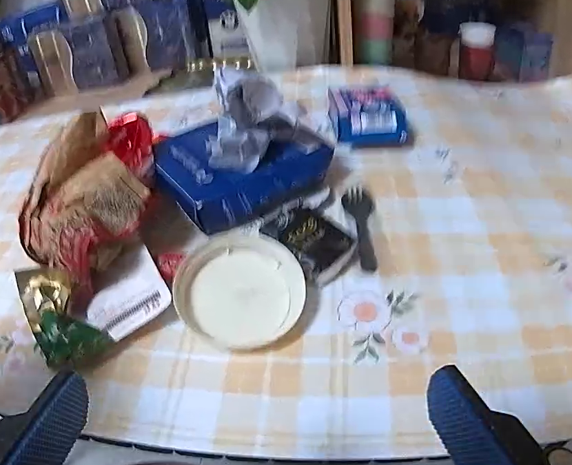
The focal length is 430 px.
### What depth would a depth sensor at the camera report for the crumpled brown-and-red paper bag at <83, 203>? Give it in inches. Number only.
11.9

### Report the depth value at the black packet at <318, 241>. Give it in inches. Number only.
12.9

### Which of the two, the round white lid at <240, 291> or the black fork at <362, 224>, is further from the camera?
black fork

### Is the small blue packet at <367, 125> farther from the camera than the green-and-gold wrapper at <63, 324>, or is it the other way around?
small blue packet

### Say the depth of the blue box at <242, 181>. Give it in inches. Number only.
13.9

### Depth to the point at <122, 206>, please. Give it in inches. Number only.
12.3

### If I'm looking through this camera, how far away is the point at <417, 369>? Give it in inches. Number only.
10.1

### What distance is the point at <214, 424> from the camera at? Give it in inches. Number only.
9.3

